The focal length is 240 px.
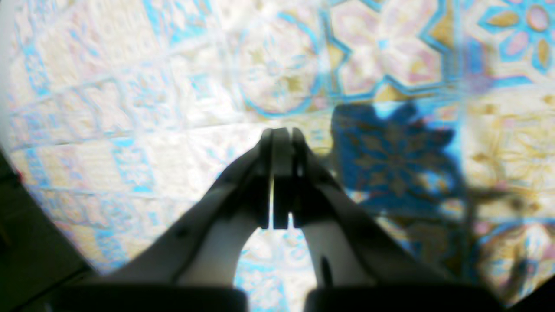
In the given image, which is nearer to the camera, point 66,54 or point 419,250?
point 419,250

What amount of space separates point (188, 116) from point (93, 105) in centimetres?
20.2

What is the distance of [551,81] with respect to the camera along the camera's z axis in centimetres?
13.4

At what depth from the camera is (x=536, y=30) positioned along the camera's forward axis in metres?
0.13

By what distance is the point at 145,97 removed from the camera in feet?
0.94

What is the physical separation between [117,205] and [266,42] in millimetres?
427

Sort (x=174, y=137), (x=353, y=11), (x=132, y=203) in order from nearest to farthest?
(x=353, y=11) → (x=174, y=137) → (x=132, y=203)

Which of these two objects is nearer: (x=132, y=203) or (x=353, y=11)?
(x=353, y=11)

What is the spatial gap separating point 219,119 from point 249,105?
41 mm

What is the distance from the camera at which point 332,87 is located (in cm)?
18.8

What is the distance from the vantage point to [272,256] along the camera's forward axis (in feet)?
0.92

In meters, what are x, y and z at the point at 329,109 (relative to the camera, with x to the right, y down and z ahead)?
(0.039, -0.041, 0.196)

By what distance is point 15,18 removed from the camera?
1.230 ft

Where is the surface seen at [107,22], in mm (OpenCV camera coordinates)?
(-204, -159, 272)

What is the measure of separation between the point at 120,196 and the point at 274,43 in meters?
0.40

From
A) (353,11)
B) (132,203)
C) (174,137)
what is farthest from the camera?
(132,203)

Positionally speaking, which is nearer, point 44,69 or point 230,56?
point 230,56

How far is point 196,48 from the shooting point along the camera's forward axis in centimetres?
22.7

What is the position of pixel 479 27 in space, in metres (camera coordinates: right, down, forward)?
(0.117, -0.078, 0.137)

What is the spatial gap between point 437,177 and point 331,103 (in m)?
0.10

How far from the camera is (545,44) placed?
0.423 ft

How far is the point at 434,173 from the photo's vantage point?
0.18 metres

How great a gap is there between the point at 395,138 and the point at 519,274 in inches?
5.44
